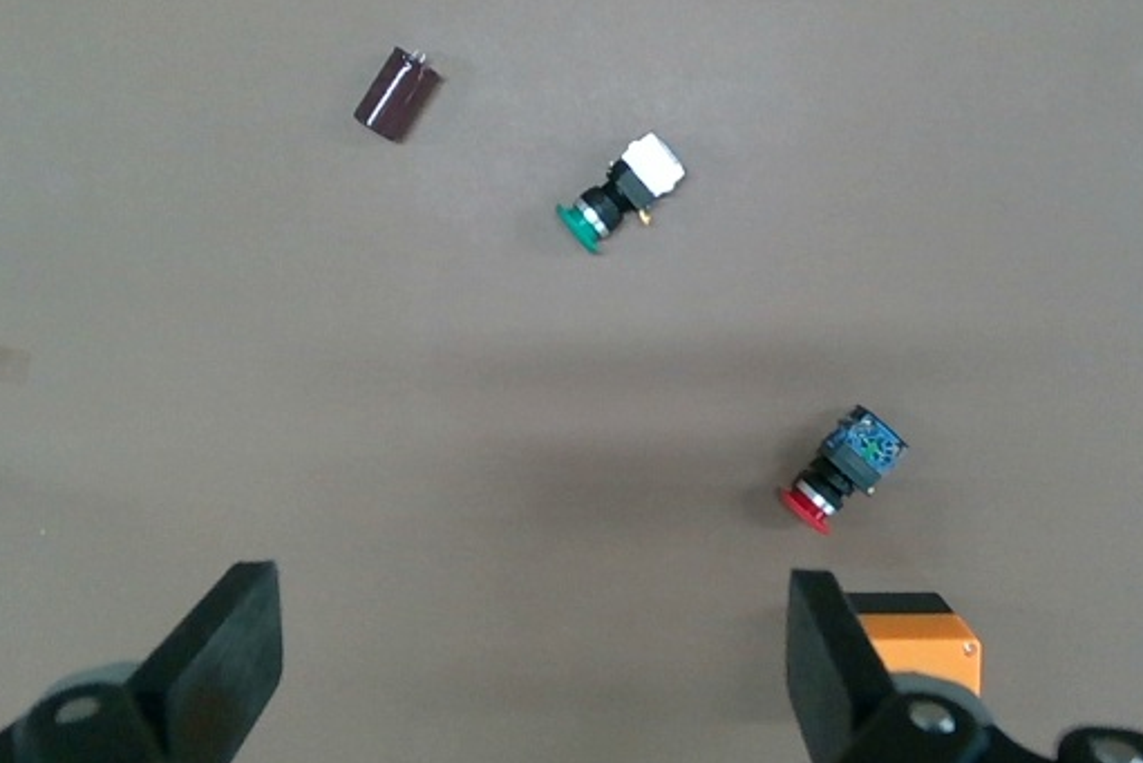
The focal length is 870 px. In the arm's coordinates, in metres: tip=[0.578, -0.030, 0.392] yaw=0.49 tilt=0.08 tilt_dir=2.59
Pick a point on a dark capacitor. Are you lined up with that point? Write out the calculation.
Dark capacitor: pixel (405, 79)
Going straight down, the gripper lands at: (600, 335)
Error right in the image ≈ -0.116 m
Error up in the image ≈ 0.161 m
Image right, in the arm's axes = (cos(yaw), sin(yaw)) = (cos(0.49), sin(0.49)) = (0.882, 0.471)
Image up, in the arm's axes = (-sin(yaw), cos(yaw)) = (-0.471, 0.882)
Move = error right × image right + error up × image up = -0.116 × (0.882, 0.471) + 0.161 × (-0.471, 0.882) = (-0.178, 0.087) m
New position = tip + move = (0.578, -0.030) + (-0.178, 0.087) = (0.400, 0.057) m
Length of the move = √((-0.178)² + 0.087²) = 0.198 m
Lined up (within 0.02 m)? 0.198 ≥ 0.02, so no
